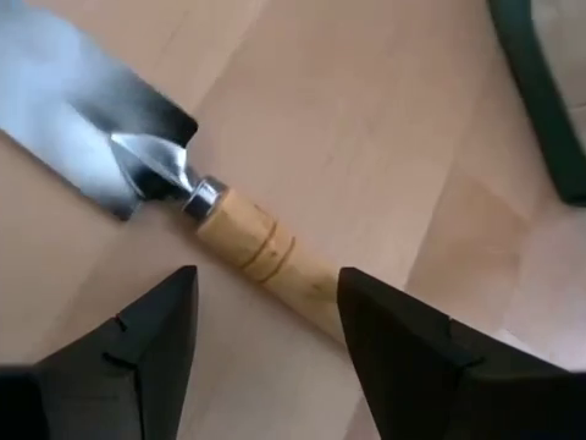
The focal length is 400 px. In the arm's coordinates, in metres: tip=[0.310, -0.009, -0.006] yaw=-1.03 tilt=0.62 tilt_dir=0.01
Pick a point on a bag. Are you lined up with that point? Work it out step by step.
Bag: at (553, 99)
Spot straight below the gripper: (268, 287)
Error right in the picture: about 0.129 m
Error up in the picture: about 0.077 m
Picture right, in the arm's axes = (cos(yaw), sin(yaw)) = (cos(-1.03), sin(-1.03)) = (0.515, -0.857)
Picture up, in the arm's axes = (-sin(yaw), cos(yaw)) = (0.857, 0.515)
Move = error right * picture right + error up * picture up = 0.129 * (0.515, -0.857) + 0.077 * (0.857, 0.515) = (0.132, -0.071) m
Goal = tip + move = (0.310, -0.009) + (0.132, -0.071) = (0.442, -0.080) m
Length of the move = sqrt(0.132^2 + (-0.071)^2) = 0.150 m
Lined up (within 0.02 m)? 0.150 >= 0.02, so no
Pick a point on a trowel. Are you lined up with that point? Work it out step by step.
Trowel: at (139, 154)
Spot straight below the gripper: (268, 287)
Error right in the picture: about -0.037 m
Error up in the picture: about 0.034 m
Picture right, in the arm's axes = (cos(yaw), sin(yaw)) = (cos(-1.03), sin(-1.03)) = (0.515, -0.857)
Picture up, in the arm's axes = (-sin(yaw), cos(yaw)) = (0.857, 0.515)
Move = error right * picture right + error up * picture up = -0.037 * (0.515, -0.857) + 0.034 * (0.857, 0.515) = (0.010, 0.049) m
Goal = tip + move = (0.310, -0.009) + (0.010, 0.049) = (0.320, 0.040) m
Length of the move = sqrt(0.010^2 + 0.049^2) = 0.050 m
Lined up (within 0.02 m)? 0.050 >= 0.02, so no
